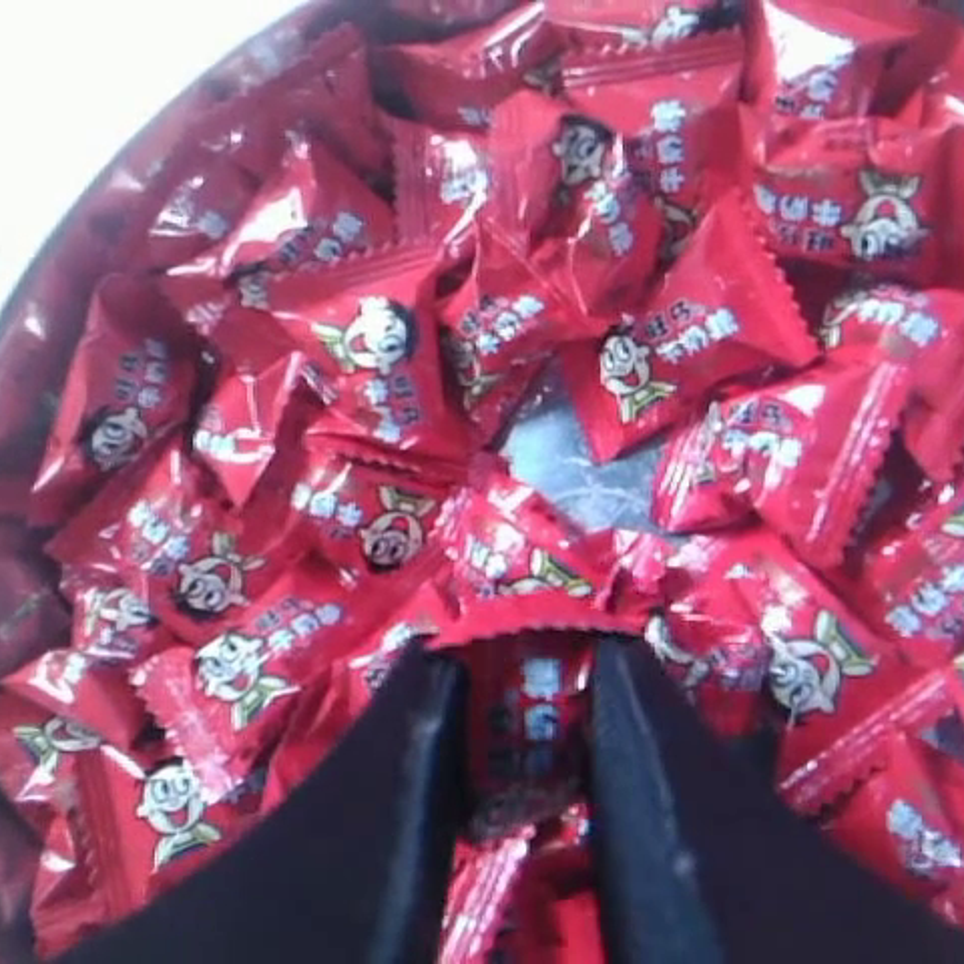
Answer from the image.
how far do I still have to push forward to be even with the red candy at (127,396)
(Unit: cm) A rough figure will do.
7 centimetres.
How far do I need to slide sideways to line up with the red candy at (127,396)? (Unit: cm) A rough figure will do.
Left 7 centimetres.
